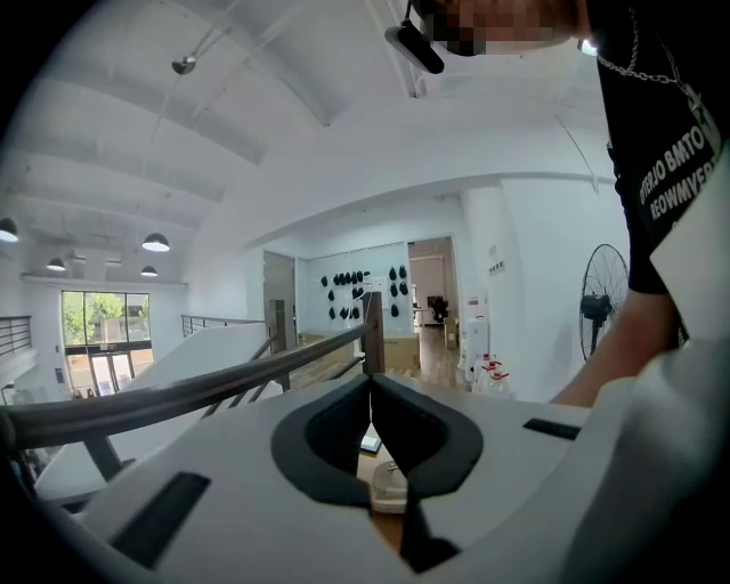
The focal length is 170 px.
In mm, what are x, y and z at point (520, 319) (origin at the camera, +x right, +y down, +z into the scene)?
(1201, 228, 1061)

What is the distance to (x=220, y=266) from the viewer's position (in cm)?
290.1

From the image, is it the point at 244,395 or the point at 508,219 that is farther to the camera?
the point at 244,395

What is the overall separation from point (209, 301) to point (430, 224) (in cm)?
498.0

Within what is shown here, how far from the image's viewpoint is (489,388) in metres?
1.148

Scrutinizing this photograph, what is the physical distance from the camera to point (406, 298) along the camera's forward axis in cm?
321.4

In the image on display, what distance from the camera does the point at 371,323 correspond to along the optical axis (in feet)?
4.720

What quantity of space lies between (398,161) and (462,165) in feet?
1.828

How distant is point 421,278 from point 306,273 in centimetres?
330.8

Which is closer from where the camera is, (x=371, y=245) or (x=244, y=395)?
(x=244, y=395)

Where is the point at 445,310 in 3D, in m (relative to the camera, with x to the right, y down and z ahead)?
(2.339, 0.594, 4.771)

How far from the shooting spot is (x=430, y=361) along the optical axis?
9.703 feet

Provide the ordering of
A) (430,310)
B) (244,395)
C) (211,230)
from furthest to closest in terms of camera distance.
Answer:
(430,310) → (211,230) → (244,395)

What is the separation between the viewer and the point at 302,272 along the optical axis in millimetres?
4023

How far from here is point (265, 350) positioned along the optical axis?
6.202 ft

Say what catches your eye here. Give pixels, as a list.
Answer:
- case (388, 489)

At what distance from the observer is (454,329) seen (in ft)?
11.393

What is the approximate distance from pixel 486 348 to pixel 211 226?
18.144 feet
